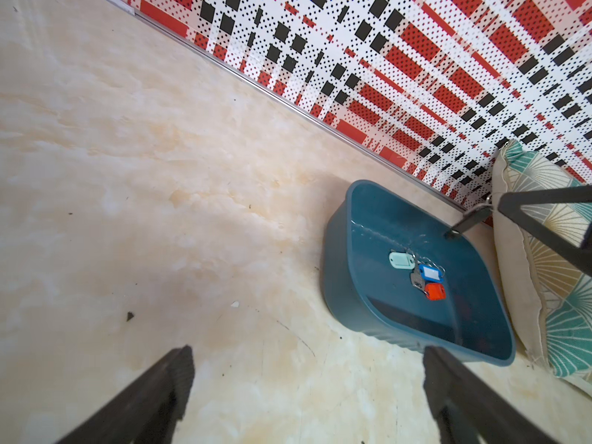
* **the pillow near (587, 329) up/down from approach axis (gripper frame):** down 16.4cm
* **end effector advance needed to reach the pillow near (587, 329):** 15.4cm
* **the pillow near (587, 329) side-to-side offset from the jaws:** right 34.7cm
